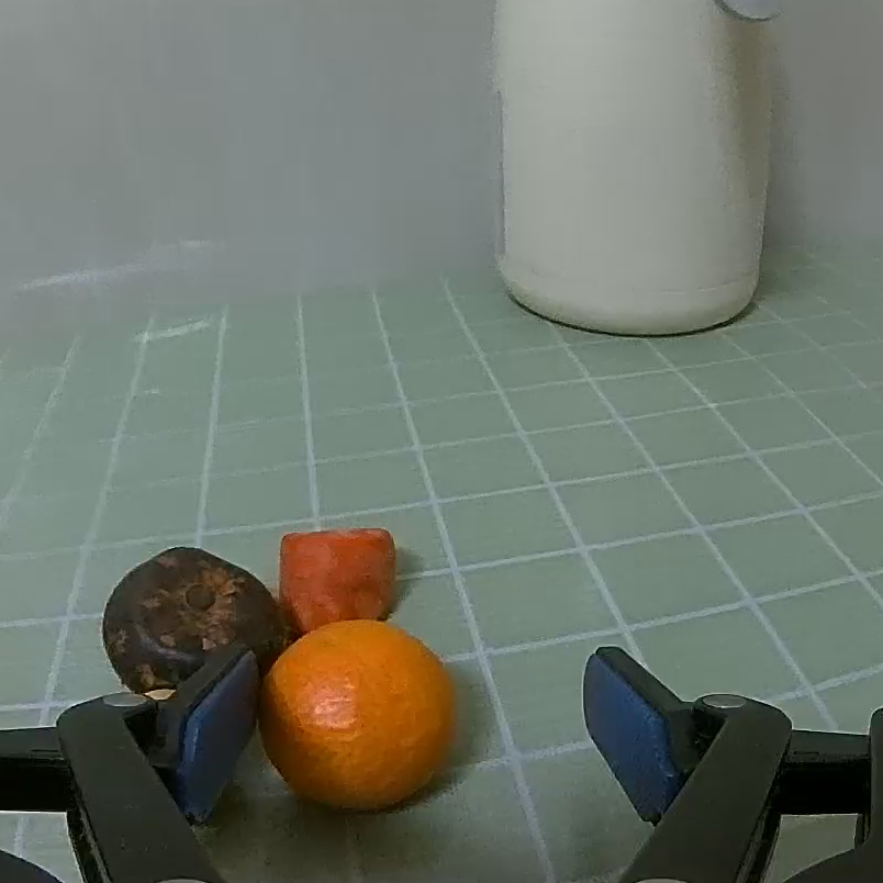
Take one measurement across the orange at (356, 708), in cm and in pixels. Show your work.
True size ≈ 3.7 cm
Endpoints: (351, 808), (362, 619)
Apparent size = √((362 - 351)² + (808 - 619)²) = 189 px
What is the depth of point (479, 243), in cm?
44.9
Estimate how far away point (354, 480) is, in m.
0.266
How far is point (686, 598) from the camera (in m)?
0.207
